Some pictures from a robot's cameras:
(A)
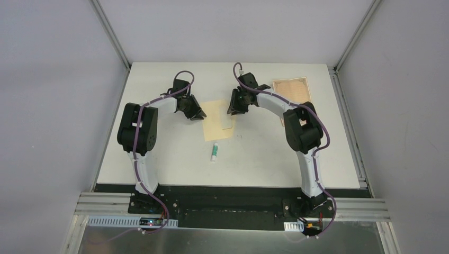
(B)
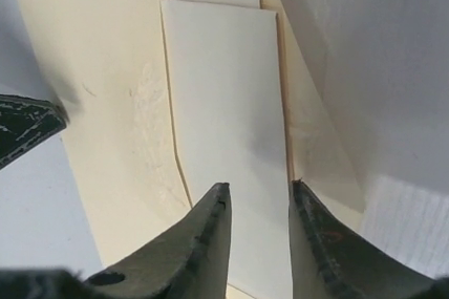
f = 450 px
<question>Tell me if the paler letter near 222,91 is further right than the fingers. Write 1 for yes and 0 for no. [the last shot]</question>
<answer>0</answer>
